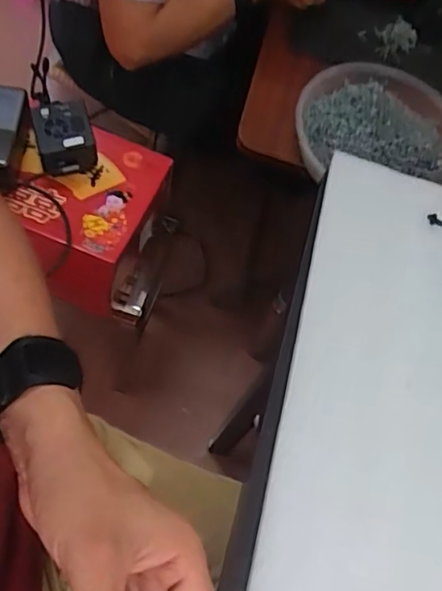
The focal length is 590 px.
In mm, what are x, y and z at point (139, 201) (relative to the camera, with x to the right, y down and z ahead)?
(-113, -127, 826)

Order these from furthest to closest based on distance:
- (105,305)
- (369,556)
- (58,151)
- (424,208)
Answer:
(105,305) → (58,151) → (424,208) → (369,556)

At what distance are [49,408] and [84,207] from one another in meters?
0.54

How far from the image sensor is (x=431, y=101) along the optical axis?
88.0cm

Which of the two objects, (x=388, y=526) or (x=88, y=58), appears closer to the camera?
(x=388, y=526)

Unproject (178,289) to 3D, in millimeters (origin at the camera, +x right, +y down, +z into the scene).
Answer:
(-95, -12, 1299)

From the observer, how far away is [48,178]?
2.675 ft

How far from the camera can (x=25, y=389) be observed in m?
0.31

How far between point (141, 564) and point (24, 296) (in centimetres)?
17.9

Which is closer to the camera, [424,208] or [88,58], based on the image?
[424,208]

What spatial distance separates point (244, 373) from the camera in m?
1.21

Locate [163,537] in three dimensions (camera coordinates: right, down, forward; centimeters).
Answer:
(-2.8, 11.8, 27.8)

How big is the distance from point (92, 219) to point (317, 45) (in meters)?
0.44

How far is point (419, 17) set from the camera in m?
0.98

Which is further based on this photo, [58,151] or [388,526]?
[58,151]

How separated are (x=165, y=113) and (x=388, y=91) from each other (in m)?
0.42

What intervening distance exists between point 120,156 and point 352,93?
33.5cm

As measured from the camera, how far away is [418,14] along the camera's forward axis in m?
0.98

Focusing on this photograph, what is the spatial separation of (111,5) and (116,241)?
30.2cm

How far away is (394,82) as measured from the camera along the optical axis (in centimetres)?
88.2

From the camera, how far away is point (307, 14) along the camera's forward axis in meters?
0.92

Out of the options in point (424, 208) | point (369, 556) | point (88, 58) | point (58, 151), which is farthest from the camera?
point (88, 58)

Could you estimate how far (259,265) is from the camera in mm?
1218
